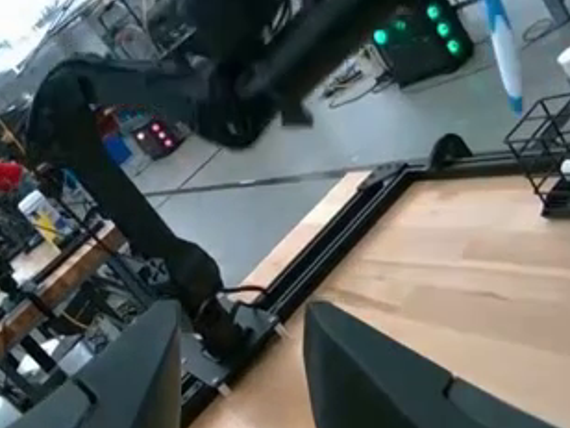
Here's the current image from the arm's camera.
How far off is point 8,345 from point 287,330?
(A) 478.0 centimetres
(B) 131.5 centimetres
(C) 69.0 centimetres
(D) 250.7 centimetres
B
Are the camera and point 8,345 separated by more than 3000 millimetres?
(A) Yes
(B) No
B
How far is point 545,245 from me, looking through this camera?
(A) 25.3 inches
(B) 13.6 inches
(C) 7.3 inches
A
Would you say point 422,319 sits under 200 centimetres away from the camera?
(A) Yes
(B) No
A
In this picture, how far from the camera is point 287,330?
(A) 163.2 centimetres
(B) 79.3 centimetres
B
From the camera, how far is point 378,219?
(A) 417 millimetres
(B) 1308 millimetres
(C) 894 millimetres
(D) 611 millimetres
C
